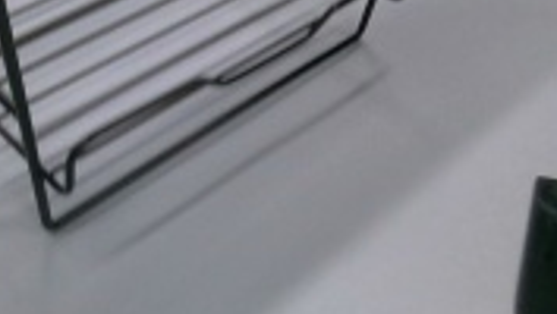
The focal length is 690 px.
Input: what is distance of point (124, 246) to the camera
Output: 0.259 meters
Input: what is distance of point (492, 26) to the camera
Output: 0.394 meters
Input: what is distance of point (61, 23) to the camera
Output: 0.345 meters
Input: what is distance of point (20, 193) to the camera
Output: 0.269 meters
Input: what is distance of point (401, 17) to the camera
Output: 0.390 meters
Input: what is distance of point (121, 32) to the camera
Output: 0.346 meters
